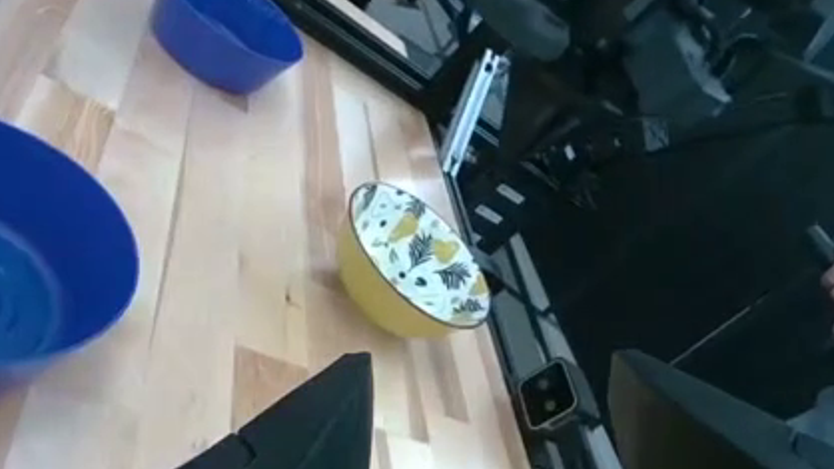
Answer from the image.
**What's the fingertip-to-target distance if the target is the blue bowl seen at (224,52)? Give it in cm. Answer in JSON.**
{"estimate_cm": 44.9}

